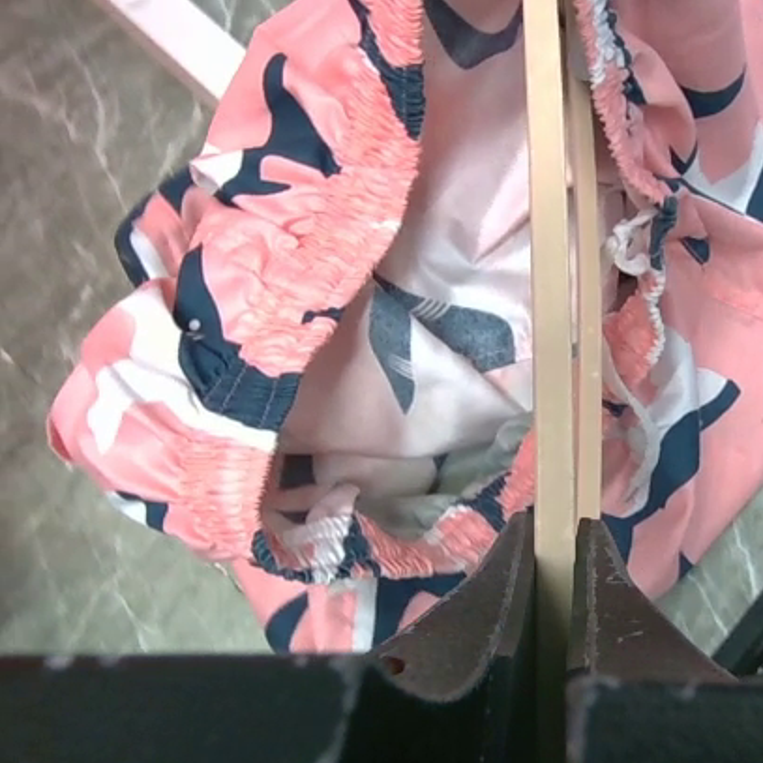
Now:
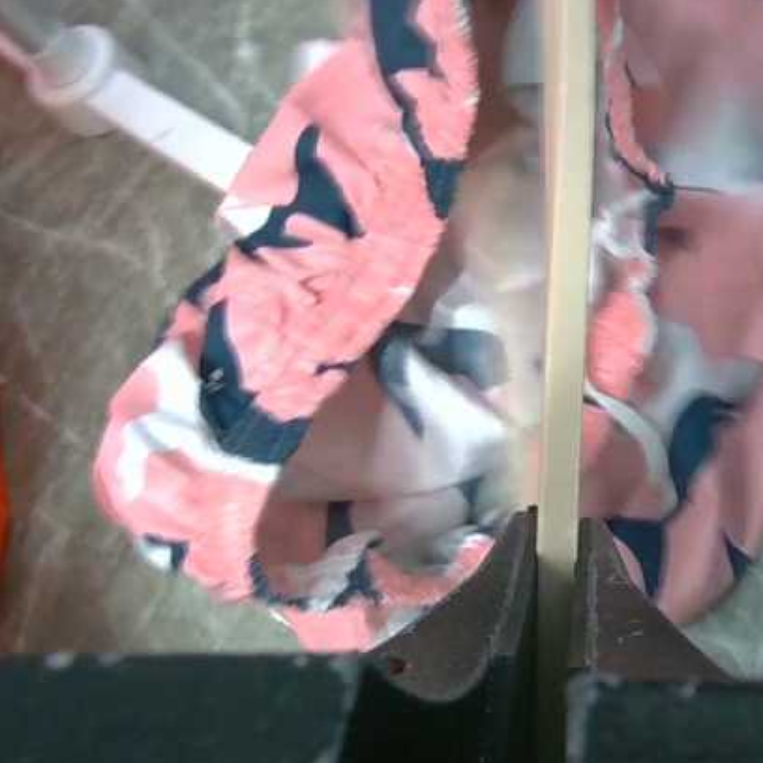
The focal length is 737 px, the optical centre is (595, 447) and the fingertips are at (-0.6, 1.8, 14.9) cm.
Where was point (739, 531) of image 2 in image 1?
[691, 541]
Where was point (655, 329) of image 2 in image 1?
[662, 340]
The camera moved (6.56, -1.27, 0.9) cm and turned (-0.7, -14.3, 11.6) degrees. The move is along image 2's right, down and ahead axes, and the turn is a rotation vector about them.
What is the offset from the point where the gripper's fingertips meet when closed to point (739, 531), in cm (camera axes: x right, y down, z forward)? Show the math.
Same point in image 1: (691, 541)
Lens distortion: small
Without the rotation = (691, 541) rotated by (0.7, 14.3, -11.6) degrees = (905, 496)
Parallax in x = 905 − 739 = 166 px
Pixels from centre = 905 − 595 = 310 px
Depth = (focal length × move right − pixels from centre × move ahead) / parallax = (737 × 6.56 − 310 × 0.9) / 166 = (4834.72 − 279) / 166 = 4555.72 / 166 = 27.4 cm
Right of the camera = (x − centre x) × depth / focal length = (739 − 595) × 27.4 / 737 = 5.4 cm
Down from the camera = (y − centre y) × depth / focal length = (531 − 447) × 27.4 / 737 = 3.1 cm
From the fingertips = (right, down, depth) − fingertips = (5.4, 3.1, 27.4) − (-0.6, 1.8, 14.9) = (6.0, 1.3, 12.5) cm
Would closing now pinch that exact spot? no
